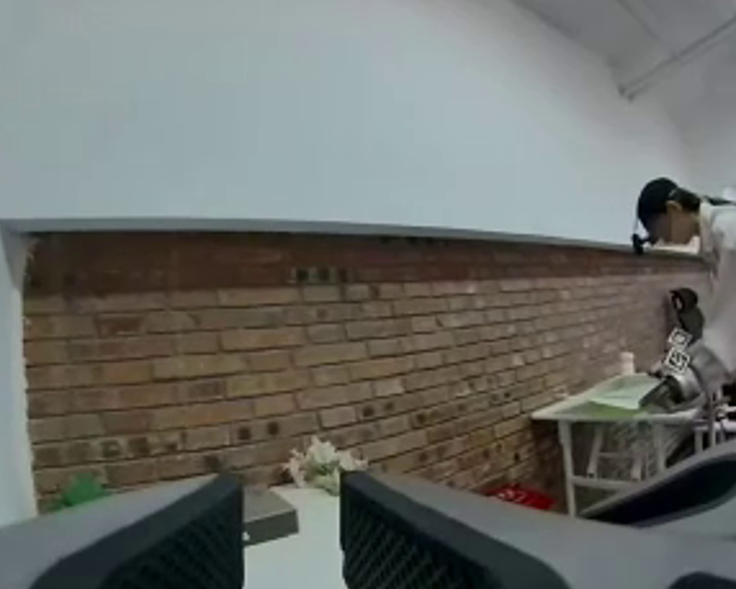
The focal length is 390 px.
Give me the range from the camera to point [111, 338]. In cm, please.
Close to 78.5 centimetres.
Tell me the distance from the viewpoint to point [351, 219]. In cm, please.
Close to 105.6 centimetres.
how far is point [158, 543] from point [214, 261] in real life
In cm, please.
98.6 centimetres
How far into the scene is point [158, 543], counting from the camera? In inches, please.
Maybe 2.5 inches.
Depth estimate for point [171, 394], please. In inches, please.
Estimated at 32.9 inches.
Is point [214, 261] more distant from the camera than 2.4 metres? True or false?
false
